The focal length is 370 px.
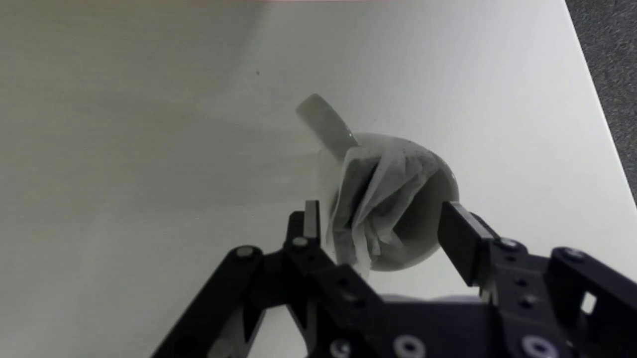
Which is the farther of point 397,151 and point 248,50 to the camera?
point 248,50

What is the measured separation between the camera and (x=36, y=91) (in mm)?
246

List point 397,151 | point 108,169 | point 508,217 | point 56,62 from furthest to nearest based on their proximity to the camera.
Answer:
point 508,217, point 108,169, point 56,62, point 397,151

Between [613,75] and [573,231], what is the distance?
1596mm

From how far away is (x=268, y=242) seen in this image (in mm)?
311

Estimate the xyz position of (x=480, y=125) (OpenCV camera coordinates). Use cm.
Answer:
(13.5, -4.7, 30.6)

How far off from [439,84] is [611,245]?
0.26 metres

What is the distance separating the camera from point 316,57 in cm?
26.9

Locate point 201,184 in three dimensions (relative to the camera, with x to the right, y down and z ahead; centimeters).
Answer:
(-9.2, 0.3, 28.6)

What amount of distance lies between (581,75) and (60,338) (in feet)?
1.60

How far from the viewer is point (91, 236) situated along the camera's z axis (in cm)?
28.4

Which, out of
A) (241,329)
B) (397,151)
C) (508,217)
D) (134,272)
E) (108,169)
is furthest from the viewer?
(508,217)

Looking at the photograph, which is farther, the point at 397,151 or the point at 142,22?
the point at 142,22

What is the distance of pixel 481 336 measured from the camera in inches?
3.13

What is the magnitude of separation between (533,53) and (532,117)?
52mm

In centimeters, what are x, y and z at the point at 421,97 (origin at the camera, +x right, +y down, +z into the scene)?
(8.1, -6.6, 29.1)

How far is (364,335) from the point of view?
0.250 feet

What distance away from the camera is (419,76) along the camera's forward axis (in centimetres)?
28.5

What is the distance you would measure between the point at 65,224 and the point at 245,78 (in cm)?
17.7

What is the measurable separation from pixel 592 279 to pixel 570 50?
0.885ft

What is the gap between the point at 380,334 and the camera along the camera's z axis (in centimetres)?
7.7

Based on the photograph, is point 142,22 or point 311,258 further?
point 142,22

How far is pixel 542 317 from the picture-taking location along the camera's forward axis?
0.08 metres
